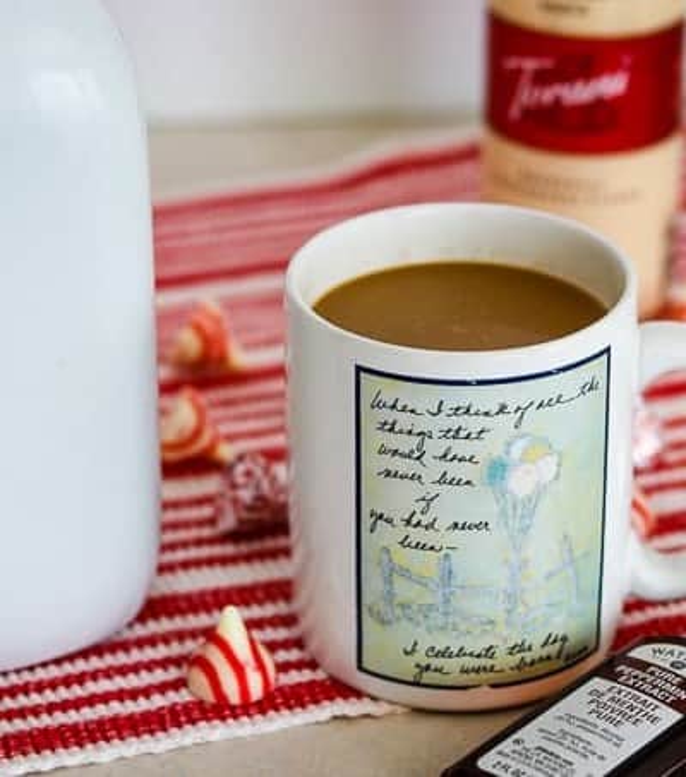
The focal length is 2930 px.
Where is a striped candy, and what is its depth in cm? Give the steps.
Position in the image: (232, 664)
Edge pixels: (230, 704), (234, 608)
Span in the image = √((234 − 230)² + (704 − 608)²) = 96 px
True span ≈ 2.2 cm
Distance = focal length × true span / span in the image = 2930 × 2.2 / 96 = 67.1 cm
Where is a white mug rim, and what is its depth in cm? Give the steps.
Position in the image: (463, 206)
Edge pixels: (288, 275), (635, 278)
Span in the image = √((635 − 288)² + (278 − 275)²) = 347 px
True span ≈ 8.0 cm
Distance = focal length × true span / span in the image = 2930 × 8.0 / 347 = 67.6 cm
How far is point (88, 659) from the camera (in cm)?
69.6
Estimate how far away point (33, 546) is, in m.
0.673
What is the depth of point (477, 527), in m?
0.652
